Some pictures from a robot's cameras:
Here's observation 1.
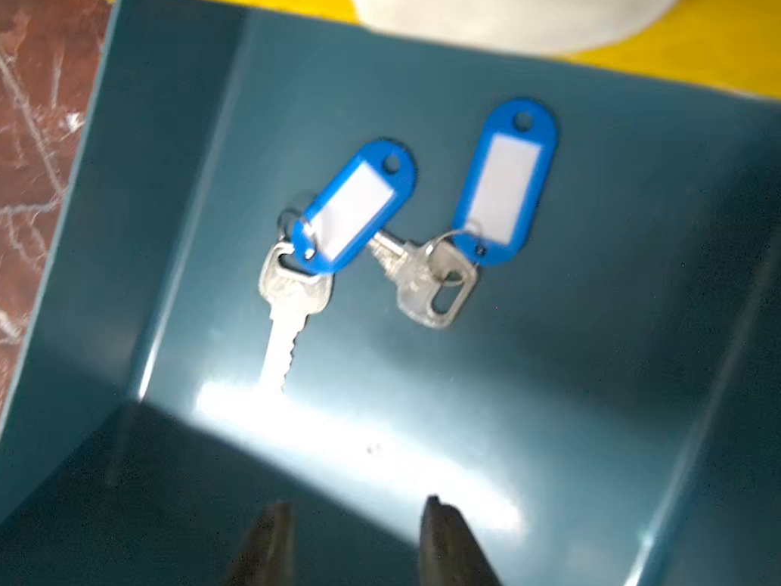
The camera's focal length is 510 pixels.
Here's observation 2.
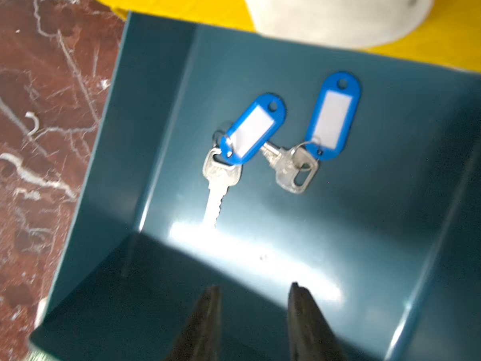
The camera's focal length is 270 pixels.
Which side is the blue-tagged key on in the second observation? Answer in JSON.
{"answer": "right"}
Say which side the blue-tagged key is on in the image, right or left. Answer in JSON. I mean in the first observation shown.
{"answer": "right"}
